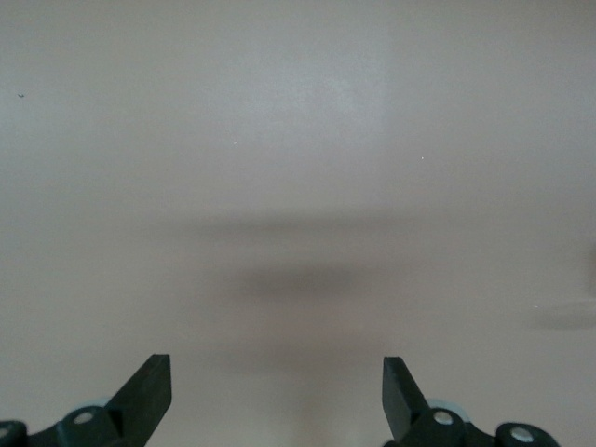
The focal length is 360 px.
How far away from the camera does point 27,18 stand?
19.81 inches

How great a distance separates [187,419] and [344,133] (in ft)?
1.815

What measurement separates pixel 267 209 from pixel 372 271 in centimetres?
19.1

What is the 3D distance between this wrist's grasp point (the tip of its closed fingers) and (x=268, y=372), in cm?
48.5

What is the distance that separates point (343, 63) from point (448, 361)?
505 mm

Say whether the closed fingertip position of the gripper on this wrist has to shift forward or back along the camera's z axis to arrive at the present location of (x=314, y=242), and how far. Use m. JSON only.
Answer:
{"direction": "forward", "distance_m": 0.400}

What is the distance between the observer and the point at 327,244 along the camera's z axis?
0.565 meters

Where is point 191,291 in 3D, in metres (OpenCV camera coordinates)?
(-0.177, 0.103, 0.583)

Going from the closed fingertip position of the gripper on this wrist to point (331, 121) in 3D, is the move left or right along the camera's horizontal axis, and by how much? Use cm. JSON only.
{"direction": "right", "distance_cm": 5.6}

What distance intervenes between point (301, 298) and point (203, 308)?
16.1 cm

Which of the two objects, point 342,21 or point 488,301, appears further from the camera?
point 488,301

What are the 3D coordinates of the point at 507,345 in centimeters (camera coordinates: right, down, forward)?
(34.5, 19.6, 59.7)

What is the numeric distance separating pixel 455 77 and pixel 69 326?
2.372 feet

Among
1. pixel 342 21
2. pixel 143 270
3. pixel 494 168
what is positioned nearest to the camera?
pixel 342 21

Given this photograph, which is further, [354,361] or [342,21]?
[354,361]

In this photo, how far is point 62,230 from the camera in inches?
22.20

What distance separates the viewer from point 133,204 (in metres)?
0.555

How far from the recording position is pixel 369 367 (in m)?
0.607

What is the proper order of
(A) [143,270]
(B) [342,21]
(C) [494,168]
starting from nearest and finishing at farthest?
(B) [342,21], (C) [494,168], (A) [143,270]

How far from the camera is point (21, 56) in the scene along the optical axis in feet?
1.684

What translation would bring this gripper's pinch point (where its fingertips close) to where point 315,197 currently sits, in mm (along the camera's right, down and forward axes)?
(32, -107, 387)

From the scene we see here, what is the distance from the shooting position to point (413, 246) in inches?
22.24

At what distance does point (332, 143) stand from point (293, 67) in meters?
0.121

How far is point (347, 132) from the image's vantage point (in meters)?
0.532

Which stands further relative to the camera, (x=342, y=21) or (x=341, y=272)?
(x=341, y=272)

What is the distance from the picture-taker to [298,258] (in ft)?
1.871

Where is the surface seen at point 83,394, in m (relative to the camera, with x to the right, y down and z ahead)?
(-0.379, 0.290, 0.622)
